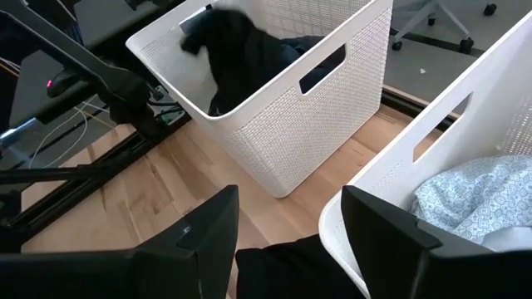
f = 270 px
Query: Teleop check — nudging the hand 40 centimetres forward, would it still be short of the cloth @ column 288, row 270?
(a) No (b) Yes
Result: a
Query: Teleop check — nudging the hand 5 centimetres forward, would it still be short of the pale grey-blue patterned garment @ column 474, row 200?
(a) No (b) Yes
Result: b
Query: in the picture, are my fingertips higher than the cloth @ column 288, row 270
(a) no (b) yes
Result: b
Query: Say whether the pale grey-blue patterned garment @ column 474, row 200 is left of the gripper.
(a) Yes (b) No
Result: b
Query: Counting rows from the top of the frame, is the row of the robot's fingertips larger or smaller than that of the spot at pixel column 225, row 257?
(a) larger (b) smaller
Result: b
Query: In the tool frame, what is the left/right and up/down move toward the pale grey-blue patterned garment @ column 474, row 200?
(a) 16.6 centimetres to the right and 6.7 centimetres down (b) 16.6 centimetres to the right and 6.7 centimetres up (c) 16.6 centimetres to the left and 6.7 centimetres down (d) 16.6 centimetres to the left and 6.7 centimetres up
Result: a
